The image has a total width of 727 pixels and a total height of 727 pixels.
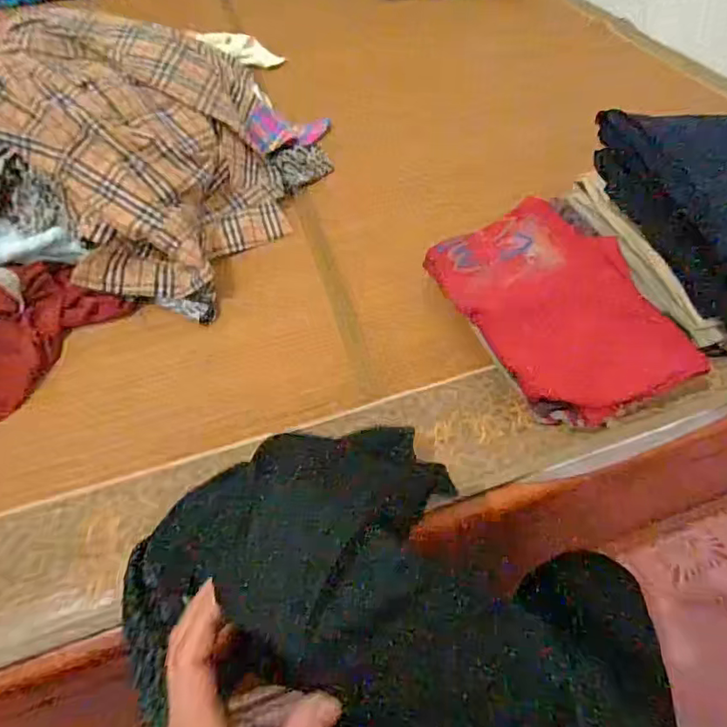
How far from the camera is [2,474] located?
0.612m

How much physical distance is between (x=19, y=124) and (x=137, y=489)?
45.4cm

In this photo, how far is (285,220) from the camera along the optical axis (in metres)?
0.776

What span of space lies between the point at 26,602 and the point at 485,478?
437 millimetres

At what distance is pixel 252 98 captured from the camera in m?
0.869

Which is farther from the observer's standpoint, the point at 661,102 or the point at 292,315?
the point at 661,102

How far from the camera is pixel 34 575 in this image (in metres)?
0.538

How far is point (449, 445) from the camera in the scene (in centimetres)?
57.6

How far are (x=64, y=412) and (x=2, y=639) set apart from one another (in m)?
0.218

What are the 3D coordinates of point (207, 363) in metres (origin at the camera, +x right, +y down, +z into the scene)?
(-0.182, -0.003, 0.665)

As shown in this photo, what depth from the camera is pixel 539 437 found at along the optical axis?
581 mm

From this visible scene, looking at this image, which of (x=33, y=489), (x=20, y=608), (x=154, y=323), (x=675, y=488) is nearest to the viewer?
(x=20, y=608)

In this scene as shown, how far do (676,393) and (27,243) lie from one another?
2.617 feet

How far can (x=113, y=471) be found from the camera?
62.9 cm

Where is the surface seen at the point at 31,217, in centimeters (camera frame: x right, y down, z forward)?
(-41.2, -18.7, 70.6)

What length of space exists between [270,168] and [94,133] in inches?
9.03

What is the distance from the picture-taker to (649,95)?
1063 mm

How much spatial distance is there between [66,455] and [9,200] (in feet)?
1.095

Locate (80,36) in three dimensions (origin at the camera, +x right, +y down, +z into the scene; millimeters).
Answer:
(-369, -434, 717)

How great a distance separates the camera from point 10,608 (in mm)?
529

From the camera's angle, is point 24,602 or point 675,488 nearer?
point 24,602

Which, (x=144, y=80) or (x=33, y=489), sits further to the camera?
(x=144, y=80)

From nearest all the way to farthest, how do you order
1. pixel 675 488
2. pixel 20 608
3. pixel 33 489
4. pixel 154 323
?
pixel 20 608
pixel 33 489
pixel 154 323
pixel 675 488
